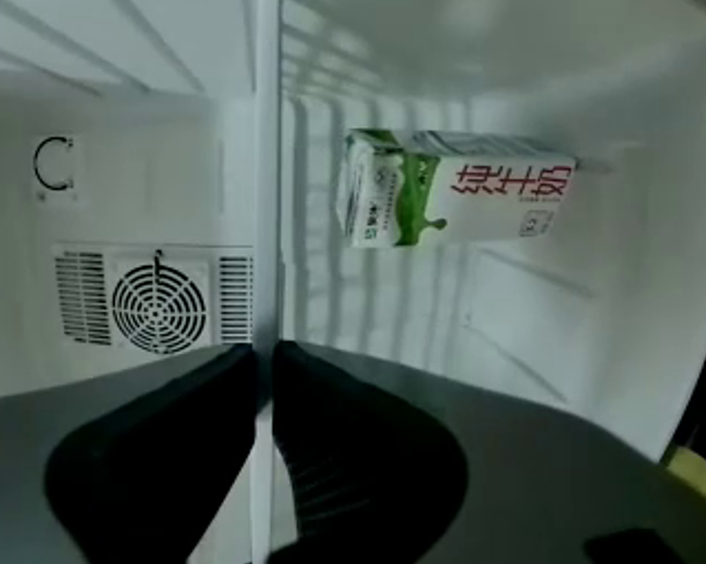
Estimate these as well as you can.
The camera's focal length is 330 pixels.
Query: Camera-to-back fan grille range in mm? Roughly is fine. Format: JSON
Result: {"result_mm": 241}
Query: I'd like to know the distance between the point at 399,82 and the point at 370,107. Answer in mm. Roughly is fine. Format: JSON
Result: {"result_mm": 44}
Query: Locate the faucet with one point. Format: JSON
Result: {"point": null}
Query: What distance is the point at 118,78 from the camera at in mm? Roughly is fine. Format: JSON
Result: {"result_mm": 133}
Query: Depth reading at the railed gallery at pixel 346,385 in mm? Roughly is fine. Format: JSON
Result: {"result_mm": null}
